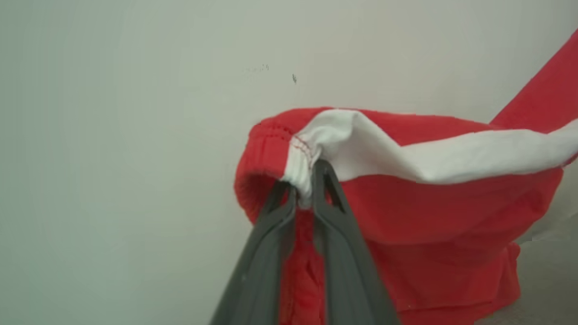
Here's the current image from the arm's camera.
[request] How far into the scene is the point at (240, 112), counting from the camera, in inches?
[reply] Depth: 10.4 in.
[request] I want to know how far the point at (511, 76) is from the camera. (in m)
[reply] It's about 0.376 m away.
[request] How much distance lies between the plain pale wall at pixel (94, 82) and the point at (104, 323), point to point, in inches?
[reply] Somewhere around 9.0 in.
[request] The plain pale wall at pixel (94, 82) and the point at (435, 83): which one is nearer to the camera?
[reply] It's the plain pale wall at pixel (94, 82).
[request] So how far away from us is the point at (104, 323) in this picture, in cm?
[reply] Its depth is about 29.0 cm.
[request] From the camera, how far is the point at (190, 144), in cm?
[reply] The depth is 25.9 cm.
